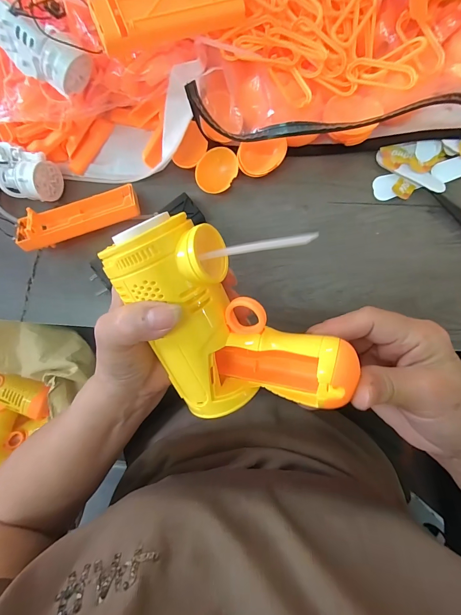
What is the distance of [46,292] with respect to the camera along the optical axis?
30.7 cm

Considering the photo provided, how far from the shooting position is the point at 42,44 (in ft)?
0.75

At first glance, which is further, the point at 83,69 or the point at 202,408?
the point at 83,69

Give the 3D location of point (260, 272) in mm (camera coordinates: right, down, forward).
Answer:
(29, -34, 291)

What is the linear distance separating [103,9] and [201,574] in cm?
36.1

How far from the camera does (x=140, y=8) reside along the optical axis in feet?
0.70

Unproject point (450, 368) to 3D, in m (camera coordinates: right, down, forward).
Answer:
(0.128, 0.035, 0.175)

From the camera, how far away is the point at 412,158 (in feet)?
0.91

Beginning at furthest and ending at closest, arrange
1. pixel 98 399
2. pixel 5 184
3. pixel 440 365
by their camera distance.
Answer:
pixel 5 184
pixel 98 399
pixel 440 365

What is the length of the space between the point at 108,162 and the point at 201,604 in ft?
1.13

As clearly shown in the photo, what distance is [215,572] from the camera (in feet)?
0.54

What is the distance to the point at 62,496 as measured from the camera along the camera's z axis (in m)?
0.24

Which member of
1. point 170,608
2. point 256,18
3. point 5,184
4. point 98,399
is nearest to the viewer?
point 170,608

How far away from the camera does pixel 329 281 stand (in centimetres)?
28.5

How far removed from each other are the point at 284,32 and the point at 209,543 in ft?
1.23

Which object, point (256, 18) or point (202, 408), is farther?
point (256, 18)

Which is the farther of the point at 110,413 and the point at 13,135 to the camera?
the point at 13,135

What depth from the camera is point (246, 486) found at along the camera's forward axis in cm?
21.1

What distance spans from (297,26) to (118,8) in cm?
13.9

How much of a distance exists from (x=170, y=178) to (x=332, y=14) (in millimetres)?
188

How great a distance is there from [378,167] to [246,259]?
15.2 centimetres

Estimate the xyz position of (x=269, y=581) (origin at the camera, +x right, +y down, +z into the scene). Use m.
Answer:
(0.020, 0.142, 0.156)

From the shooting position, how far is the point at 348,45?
24.8 cm
